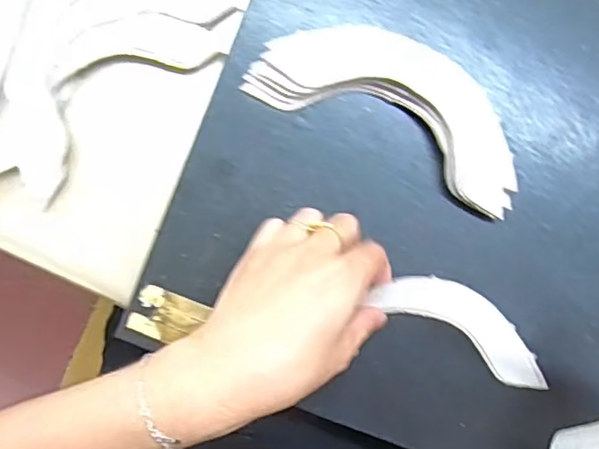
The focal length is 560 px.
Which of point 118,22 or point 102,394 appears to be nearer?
point 102,394

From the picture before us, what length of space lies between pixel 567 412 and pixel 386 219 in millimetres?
169

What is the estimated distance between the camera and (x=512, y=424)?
344 millimetres

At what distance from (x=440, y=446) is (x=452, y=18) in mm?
266

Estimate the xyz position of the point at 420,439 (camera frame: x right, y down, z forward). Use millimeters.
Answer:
(77, 137, 346)

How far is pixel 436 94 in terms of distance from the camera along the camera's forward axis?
0.333 metres

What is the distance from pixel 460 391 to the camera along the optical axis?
1.136 ft

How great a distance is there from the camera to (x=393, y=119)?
1.134ft

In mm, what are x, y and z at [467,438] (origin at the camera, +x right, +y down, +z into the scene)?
(107, 136, 344)

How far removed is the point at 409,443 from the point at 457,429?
1.24 inches

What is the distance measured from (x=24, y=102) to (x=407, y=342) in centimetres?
27.7

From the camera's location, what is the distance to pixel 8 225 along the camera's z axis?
36.5 cm

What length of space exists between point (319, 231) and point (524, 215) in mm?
135

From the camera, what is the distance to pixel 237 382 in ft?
0.835

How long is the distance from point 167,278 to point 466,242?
0.186m

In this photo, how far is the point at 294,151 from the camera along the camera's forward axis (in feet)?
1.138

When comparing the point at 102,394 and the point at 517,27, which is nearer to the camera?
the point at 102,394

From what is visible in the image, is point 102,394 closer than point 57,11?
Yes

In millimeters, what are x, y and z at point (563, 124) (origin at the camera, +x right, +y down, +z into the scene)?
(164, -62, 352)

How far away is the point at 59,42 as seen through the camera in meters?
0.357

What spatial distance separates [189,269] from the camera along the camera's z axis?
0.348m
